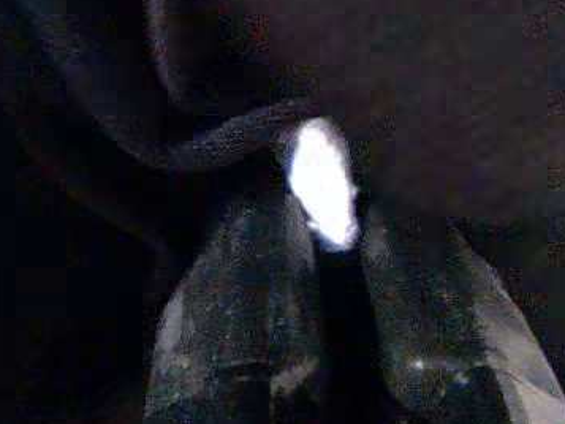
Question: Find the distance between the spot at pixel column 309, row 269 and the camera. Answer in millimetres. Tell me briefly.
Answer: Depth: 65 mm.

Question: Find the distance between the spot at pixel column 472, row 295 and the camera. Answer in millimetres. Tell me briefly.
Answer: Depth: 63 mm.

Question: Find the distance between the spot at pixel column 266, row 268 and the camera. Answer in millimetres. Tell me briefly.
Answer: Depth: 62 mm.

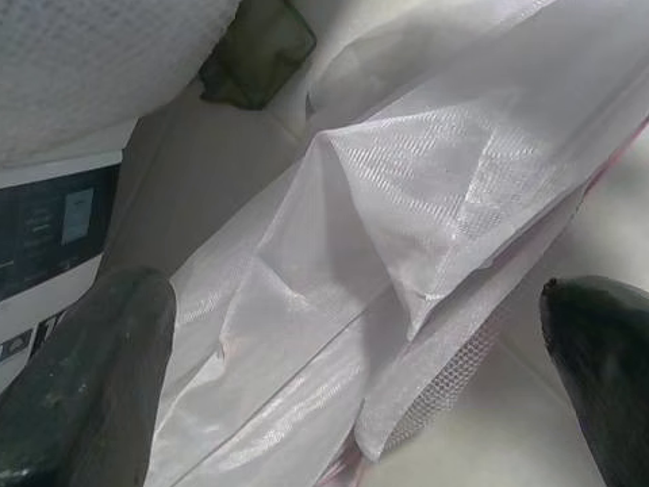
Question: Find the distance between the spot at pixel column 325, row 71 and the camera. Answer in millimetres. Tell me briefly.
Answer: Depth: 427 mm.

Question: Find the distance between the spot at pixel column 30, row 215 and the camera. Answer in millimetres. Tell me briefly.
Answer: Depth: 336 mm.

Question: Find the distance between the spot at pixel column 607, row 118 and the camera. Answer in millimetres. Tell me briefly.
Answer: Depth: 274 mm.

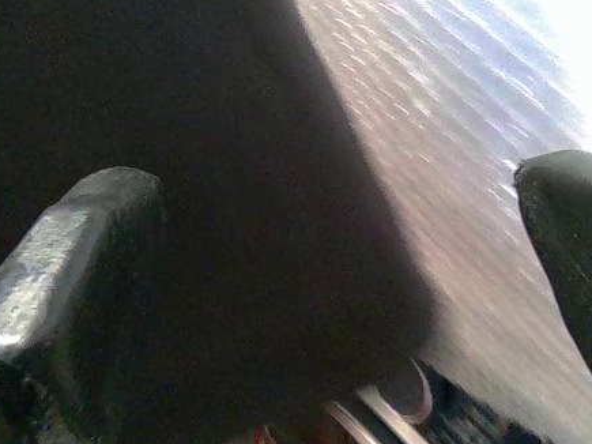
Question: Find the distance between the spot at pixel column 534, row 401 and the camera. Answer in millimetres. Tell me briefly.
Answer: Depth: 213 mm.

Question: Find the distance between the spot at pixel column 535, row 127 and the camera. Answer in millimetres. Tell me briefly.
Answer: Depth: 149 mm.

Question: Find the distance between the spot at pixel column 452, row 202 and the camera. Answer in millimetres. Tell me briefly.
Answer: Depth: 189 mm.

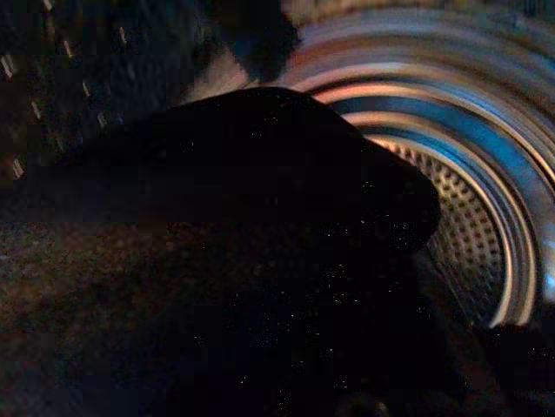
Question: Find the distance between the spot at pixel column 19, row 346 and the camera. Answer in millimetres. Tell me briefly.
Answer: Depth: 63 mm.

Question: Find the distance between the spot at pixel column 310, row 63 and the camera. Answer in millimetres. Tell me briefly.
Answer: Depth: 418 mm.

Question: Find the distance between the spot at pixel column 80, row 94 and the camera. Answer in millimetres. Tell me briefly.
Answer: Depth: 288 mm.

